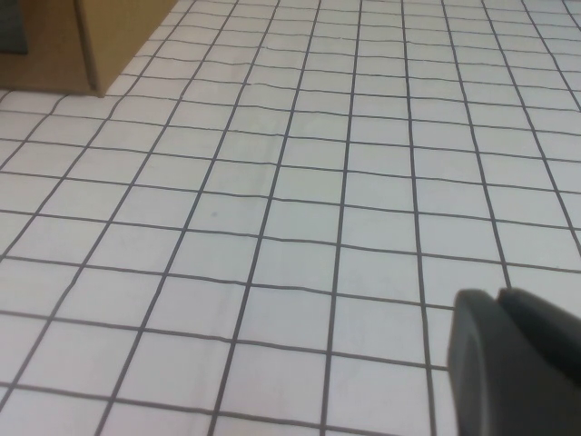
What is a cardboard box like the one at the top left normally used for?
It is normally used for storing or carrying things.
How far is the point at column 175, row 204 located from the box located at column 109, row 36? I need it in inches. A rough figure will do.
roughly 7 inches
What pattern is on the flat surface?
It has a grid of thin dark lines on a pale background.
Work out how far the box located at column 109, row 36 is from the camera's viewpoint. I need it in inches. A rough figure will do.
roughly 17 inches
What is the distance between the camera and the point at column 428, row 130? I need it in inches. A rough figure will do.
roughly 16 inches
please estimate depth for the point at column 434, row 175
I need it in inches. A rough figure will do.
roughly 14 inches
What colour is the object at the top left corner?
It is mostly brown.
